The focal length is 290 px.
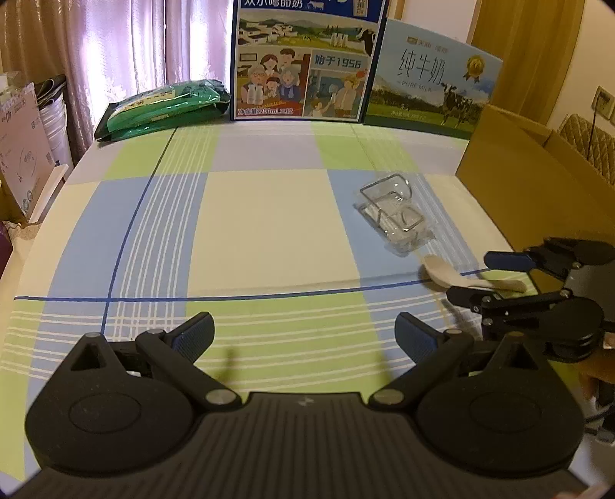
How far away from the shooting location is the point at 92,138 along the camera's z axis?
3.422ft

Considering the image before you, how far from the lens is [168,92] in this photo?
36.5 centimetres

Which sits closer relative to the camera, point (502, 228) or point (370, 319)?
point (370, 319)

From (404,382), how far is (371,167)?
34.0 cm

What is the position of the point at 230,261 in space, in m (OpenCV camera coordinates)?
(-0.065, 0.013, 0.240)

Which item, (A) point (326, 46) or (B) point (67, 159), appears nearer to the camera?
(A) point (326, 46)

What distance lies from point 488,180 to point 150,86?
4.424 feet

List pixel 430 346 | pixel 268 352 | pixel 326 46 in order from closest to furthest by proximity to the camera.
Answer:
pixel 430 346 → pixel 268 352 → pixel 326 46

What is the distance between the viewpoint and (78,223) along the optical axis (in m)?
0.239

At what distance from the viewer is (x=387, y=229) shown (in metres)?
0.277

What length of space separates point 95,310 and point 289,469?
0.735 feet

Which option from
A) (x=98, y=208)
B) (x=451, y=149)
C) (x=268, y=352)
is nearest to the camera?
(x=268, y=352)

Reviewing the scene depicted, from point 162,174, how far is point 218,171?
0.071m

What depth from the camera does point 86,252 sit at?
0.718 ft

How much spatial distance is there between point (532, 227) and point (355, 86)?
33.7 cm

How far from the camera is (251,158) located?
1.147 ft

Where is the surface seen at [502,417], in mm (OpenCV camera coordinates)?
(44, 38, 44)

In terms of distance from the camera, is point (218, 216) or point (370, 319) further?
point (218, 216)

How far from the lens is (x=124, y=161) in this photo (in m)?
0.320

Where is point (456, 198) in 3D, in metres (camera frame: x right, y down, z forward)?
(0.207, -0.065, 0.353)

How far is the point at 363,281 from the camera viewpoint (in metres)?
0.244

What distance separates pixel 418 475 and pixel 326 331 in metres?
0.174

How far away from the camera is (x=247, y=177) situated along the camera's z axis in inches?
12.66
